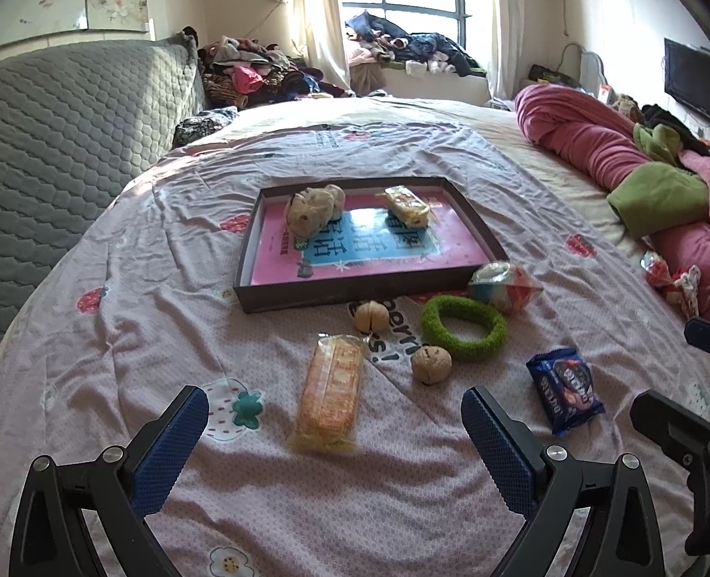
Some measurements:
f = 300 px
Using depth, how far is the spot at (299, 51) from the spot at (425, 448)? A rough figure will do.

Approx. 268 centimeters.

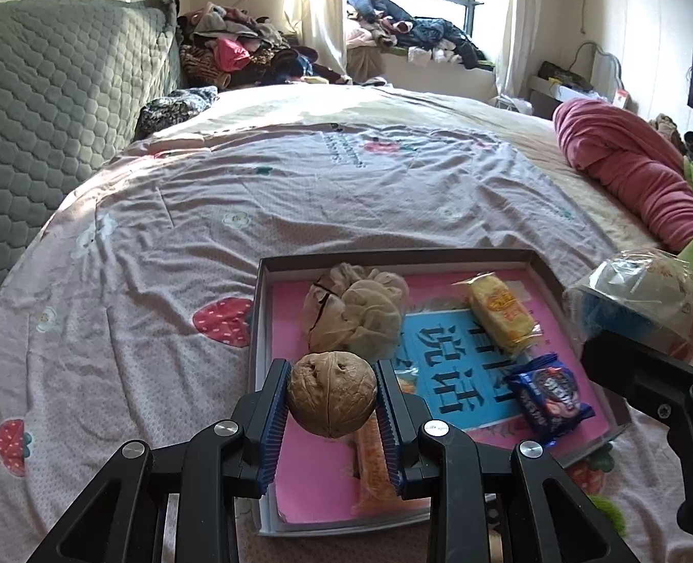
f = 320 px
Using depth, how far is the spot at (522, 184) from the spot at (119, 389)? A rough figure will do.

Approx. 66 centimeters.

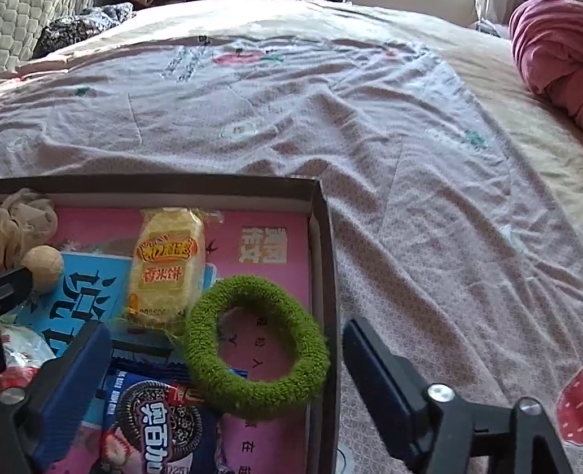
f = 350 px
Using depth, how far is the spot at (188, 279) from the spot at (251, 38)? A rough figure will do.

Approx. 58 centimeters.

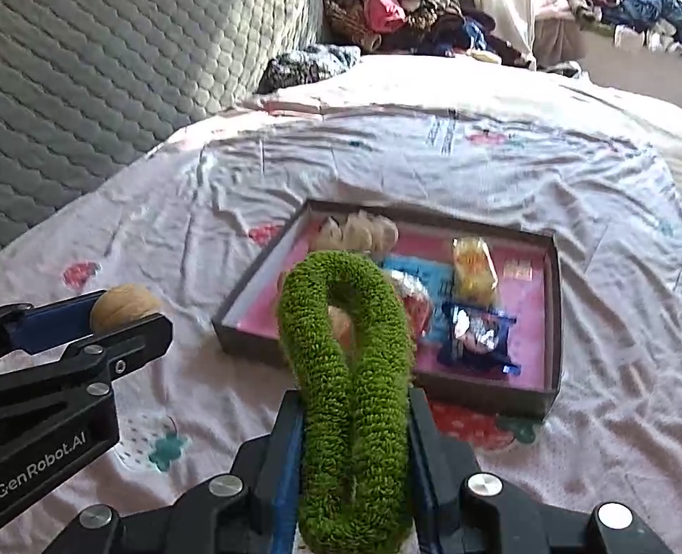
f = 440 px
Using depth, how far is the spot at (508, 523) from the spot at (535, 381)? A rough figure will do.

Approx. 31 centimeters.

